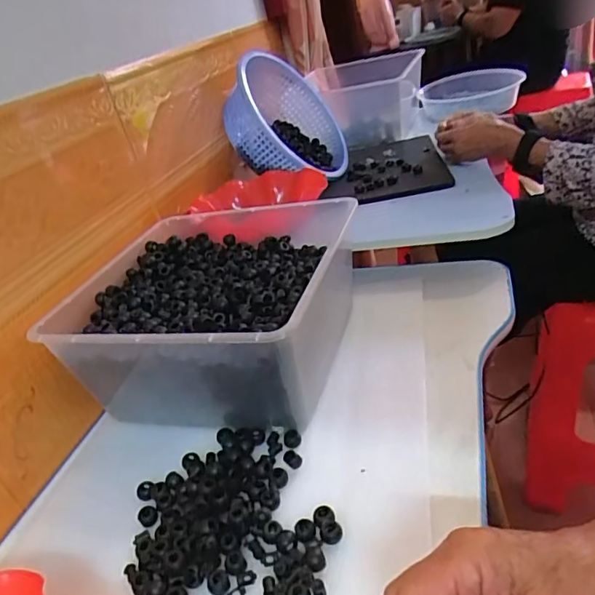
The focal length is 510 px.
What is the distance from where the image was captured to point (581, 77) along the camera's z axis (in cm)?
209.9

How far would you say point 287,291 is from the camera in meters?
0.570

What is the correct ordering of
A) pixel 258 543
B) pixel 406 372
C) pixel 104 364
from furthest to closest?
pixel 406 372 → pixel 104 364 → pixel 258 543

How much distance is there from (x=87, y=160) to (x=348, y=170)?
0.508 metres

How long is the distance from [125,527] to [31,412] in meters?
0.170

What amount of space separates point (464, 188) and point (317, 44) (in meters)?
0.742

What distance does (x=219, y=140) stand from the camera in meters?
0.980

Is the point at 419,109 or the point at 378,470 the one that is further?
the point at 419,109

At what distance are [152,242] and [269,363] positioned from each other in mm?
340

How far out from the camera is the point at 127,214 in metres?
0.730

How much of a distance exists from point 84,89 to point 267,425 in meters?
0.468

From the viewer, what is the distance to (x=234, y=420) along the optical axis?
53.7cm

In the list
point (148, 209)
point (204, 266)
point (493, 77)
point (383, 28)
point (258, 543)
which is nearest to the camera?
point (258, 543)

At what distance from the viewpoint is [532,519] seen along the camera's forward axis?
3.459 ft

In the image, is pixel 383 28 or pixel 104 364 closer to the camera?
pixel 104 364

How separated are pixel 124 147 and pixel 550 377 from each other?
87.8 centimetres

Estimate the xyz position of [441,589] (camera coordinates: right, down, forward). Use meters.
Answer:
(0.073, 0.148, 0.257)

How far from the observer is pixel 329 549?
0.394 meters

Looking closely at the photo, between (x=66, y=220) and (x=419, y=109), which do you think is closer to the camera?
(x=66, y=220)

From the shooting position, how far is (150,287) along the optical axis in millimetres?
639

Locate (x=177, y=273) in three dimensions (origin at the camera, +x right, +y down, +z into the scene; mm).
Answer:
(-158, -31, 666)

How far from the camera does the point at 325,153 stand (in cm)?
107.5

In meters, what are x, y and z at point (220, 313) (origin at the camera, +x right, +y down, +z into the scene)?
(-0.083, 0.018, 0.550)
